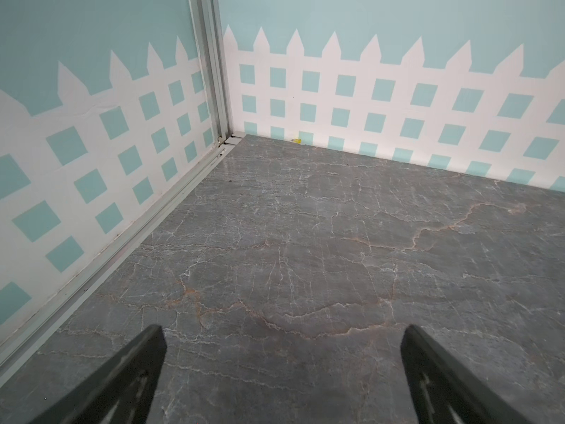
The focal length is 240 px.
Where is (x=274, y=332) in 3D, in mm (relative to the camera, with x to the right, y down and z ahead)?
(-7, 94, 201)

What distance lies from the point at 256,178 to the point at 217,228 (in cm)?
10.4

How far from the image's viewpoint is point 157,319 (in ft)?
0.675

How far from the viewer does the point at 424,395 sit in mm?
76

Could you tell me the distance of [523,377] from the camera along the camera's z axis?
0.182 meters

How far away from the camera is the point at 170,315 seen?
209mm

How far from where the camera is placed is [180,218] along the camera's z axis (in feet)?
0.953

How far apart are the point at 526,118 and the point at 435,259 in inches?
10.66

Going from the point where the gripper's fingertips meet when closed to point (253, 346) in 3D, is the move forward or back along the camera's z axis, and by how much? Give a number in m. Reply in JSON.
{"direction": "forward", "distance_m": 0.097}

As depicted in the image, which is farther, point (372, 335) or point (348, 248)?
point (348, 248)

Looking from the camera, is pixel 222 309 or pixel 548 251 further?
pixel 548 251

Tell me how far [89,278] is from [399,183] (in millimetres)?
419

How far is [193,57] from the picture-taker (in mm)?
384

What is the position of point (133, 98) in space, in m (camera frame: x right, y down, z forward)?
(-0.193, -0.137, 0.301)

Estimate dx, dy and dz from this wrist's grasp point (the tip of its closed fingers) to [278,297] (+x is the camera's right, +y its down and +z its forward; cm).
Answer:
(-0.2, 2.5, 12.7)

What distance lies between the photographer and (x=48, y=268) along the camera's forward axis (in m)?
0.254

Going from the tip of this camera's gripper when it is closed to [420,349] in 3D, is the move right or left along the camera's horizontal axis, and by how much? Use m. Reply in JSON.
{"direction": "right", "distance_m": 0.048}

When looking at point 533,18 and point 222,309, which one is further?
point 533,18

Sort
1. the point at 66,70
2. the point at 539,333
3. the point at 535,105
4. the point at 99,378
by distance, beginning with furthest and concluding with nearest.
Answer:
the point at 535,105 > the point at 66,70 > the point at 539,333 > the point at 99,378

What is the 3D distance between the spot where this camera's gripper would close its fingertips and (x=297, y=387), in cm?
10.6

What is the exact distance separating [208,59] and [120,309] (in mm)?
378

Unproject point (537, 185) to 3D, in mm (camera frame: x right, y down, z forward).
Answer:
(415, -41, 388)

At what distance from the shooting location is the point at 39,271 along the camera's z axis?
0.247m

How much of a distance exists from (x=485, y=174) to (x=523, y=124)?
0.083 meters

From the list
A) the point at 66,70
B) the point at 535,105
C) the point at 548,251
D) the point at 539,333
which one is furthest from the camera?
the point at 535,105

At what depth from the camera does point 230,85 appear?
17.65 inches

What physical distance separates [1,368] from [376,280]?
0.326 m
